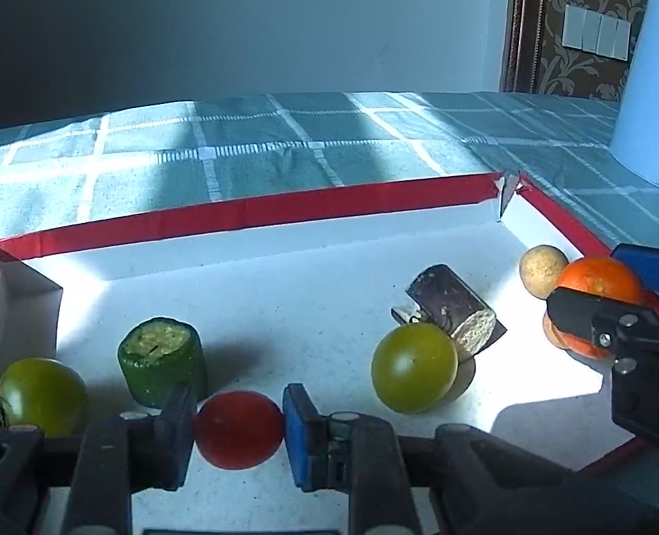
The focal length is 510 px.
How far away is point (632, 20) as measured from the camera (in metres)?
0.88

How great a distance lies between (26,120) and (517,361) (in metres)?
1.19

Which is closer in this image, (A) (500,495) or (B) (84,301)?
(A) (500,495)

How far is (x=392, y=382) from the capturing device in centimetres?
18.8

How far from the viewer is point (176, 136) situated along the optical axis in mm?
428

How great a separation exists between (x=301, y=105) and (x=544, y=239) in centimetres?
31.4

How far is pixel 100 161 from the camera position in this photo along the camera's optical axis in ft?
1.23

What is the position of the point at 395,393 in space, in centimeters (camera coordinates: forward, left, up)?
(18.9, -2.6, -4.7)

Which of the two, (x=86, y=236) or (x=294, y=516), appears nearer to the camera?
(x=294, y=516)

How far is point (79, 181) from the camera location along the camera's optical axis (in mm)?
349

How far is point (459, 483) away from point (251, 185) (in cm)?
30.3

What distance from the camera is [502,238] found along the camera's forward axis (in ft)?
1.04

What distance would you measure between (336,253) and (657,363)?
190 mm

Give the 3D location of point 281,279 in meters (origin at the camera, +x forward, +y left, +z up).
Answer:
(0.264, 0.025, -0.006)

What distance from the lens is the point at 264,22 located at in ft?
3.16

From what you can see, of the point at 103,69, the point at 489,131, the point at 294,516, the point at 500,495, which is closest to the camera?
the point at 500,495

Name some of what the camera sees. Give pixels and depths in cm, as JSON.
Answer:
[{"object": "orange", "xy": [603, 282], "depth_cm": 19.4}, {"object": "yellow-green tomato", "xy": [415, 370], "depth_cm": 18.6}, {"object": "dark green tomato", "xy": [41, 398], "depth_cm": 15.4}, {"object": "small red tomato", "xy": [238, 429], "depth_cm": 13.0}, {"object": "green cut cylinder", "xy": [161, 360], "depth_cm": 17.2}, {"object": "red-walled tray", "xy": [228, 211], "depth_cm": 26.4}]

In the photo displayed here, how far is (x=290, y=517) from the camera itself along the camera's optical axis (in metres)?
0.16
